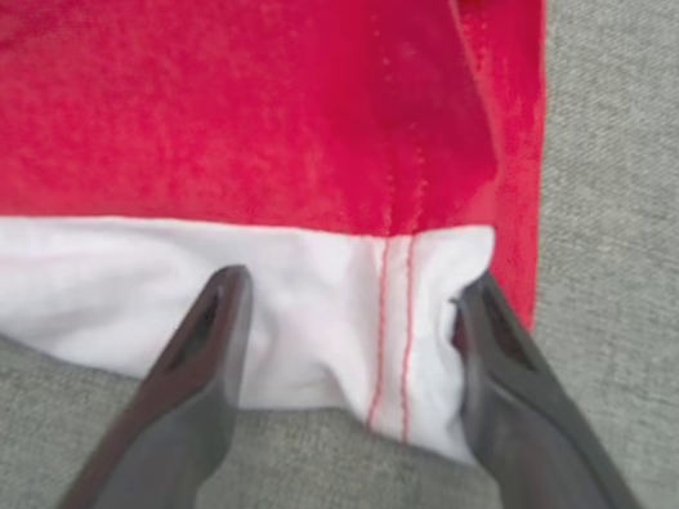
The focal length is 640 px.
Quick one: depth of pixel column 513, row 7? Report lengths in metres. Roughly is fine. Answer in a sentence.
The distance between the lens and pixel column 513, row 7 is 0.11 meters.
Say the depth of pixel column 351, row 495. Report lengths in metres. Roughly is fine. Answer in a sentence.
The z-distance from the camera to pixel column 351, row 495 is 0.10 meters.
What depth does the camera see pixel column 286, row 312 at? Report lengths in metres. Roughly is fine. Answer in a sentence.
The distance from the camera to pixel column 286, row 312 comes out to 0.10 meters.
